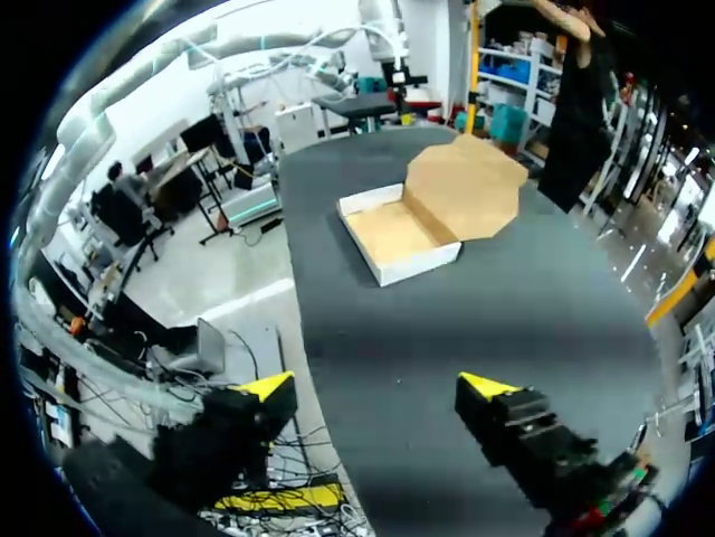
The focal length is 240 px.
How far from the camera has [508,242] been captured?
0.408m

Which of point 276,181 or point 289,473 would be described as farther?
point 276,181

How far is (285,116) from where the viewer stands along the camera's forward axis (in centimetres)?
208.0

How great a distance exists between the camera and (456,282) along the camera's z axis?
361 mm

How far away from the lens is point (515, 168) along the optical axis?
30.7 centimetres

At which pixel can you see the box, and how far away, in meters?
(413, 231), 0.429 meters

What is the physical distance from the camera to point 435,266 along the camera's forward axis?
378 mm

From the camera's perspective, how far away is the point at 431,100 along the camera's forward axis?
3.804 ft

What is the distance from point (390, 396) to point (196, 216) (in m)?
2.848

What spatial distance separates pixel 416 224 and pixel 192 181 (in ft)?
9.576

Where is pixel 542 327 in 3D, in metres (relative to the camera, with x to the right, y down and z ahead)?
(0.271, 0.064, 0.301)

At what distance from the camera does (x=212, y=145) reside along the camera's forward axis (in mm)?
1497

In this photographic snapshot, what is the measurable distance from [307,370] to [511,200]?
1026 mm

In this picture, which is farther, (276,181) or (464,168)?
(276,181)

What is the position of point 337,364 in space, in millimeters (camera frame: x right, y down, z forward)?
(-47, 103, 299)

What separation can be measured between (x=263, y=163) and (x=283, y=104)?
3.944 feet

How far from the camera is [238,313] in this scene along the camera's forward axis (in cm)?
123.6

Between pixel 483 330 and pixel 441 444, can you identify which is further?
pixel 483 330
